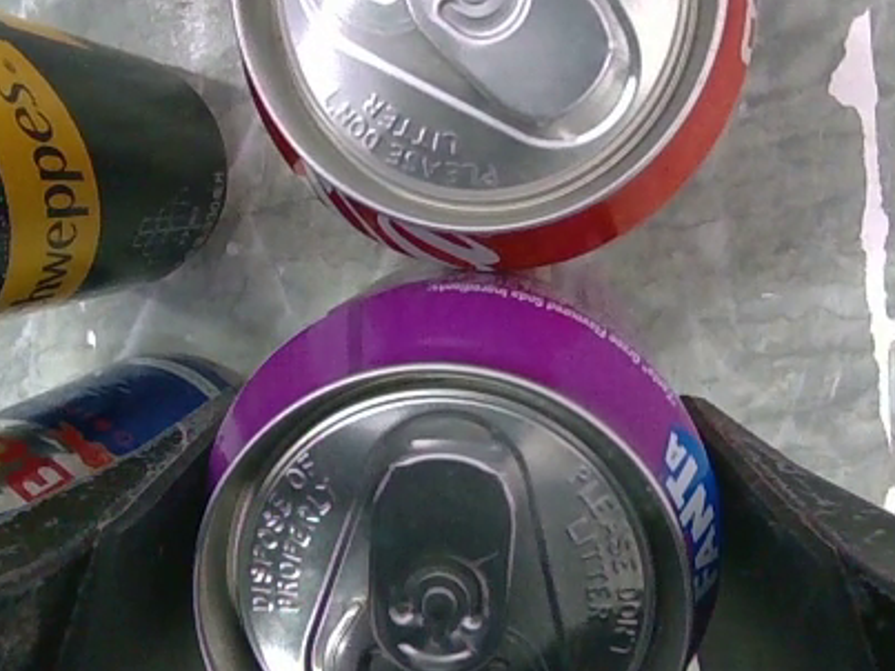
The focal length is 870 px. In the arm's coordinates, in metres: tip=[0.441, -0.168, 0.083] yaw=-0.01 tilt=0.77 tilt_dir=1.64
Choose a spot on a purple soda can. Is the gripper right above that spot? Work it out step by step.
Purple soda can: pixel (463, 536)
Going straight down, the gripper lands at: (488, 413)
Gap right in the image ~ 0.003 m
Gap up in the image ~ 0.000 m
Image right, in the arm's axes = (cos(yaw), sin(yaw)) = (cos(-0.01), sin(-0.01)) = (1.000, -0.010)
Image up, in the arm's axes = (-sin(yaw), cos(yaw)) = (0.010, 1.000)
Move = gap right * image right + gap up * image up = 0.003 * (1.000, -0.010) + 0.000 * (0.010, 1.000) = (0.003, 0.000) m
Target = tip + move = (0.441, -0.168) + (0.003, 0.000) = (0.444, -0.168) m
Distance to move = sqrt(0.003**2 + 0.000**2) = 0.003 m
Lined up (within 0.02 m)? 0.003 < 0.02, so yes
